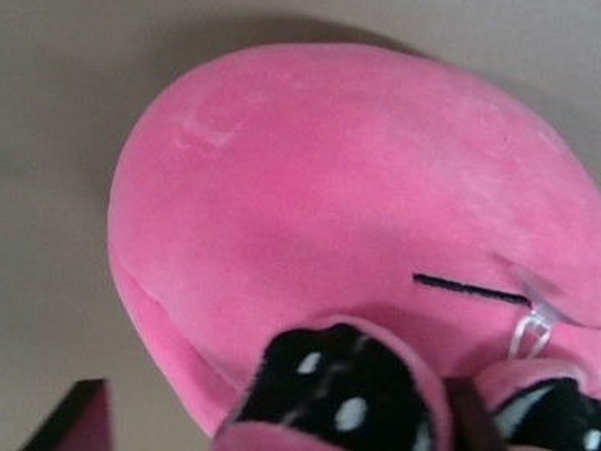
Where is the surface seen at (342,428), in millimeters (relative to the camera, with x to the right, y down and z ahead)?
(8, 39, 128)

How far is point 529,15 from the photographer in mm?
244

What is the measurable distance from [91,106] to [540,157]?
18.2 centimetres

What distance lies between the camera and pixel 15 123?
27.3 centimetres

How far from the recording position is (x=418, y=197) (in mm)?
165

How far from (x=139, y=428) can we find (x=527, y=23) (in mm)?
280

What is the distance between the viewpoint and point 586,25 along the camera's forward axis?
0.246m

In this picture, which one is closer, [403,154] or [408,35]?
[403,154]

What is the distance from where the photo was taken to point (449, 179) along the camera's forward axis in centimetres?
16.8

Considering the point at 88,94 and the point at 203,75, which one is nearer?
the point at 203,75

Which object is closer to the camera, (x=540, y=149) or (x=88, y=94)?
(x=540, y=149)

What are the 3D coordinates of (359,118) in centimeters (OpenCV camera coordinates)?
(1.6, -2.9, 16.9)

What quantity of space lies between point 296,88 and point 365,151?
2.8 centimetres

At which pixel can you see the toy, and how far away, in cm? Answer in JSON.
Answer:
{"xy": [362, 261], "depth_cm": 16.0}

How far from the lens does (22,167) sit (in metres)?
0.283

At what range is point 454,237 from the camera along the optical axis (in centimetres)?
16.4

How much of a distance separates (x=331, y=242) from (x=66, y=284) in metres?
0.194

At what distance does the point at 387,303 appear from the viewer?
161 mm
